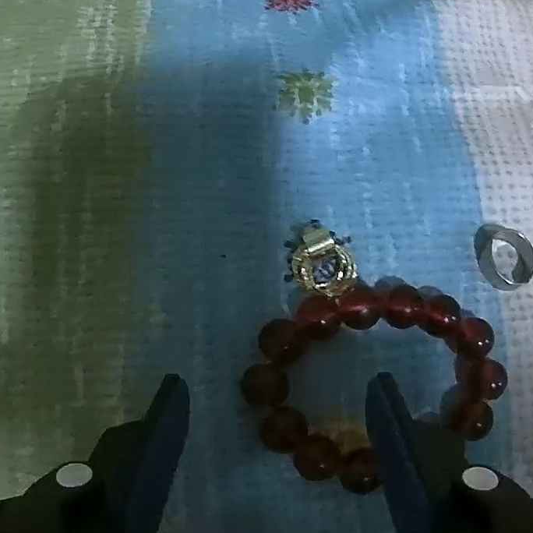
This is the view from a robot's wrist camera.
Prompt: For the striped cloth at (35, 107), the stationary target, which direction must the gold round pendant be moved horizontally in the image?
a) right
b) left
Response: b

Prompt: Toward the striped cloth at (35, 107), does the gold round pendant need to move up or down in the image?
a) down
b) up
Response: b

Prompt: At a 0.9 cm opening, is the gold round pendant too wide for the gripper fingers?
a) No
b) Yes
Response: b

